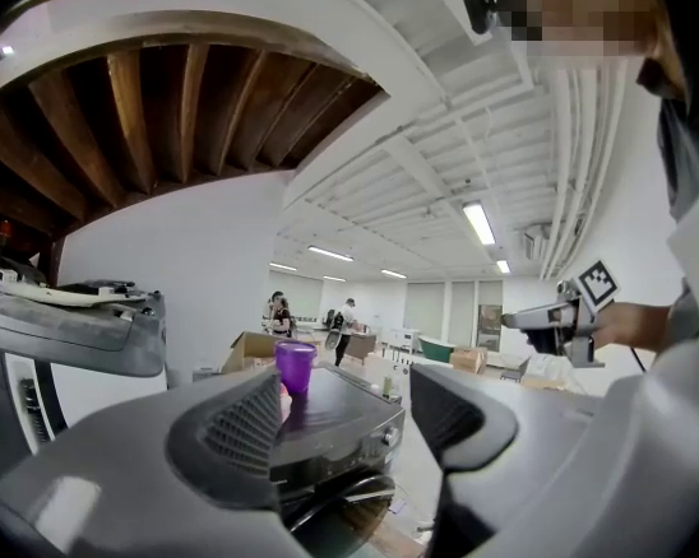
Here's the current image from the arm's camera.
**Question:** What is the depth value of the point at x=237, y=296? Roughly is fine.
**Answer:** 5 feet

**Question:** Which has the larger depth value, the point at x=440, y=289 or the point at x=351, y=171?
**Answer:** The point at x=440, y=289

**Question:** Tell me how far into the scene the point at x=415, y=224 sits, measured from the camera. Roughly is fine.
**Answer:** 10 feet

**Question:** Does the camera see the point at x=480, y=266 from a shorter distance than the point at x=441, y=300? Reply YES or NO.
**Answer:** YES

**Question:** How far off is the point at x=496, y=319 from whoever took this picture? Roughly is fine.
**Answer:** 15 feet

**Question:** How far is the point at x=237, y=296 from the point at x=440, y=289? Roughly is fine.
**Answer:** 19 feet

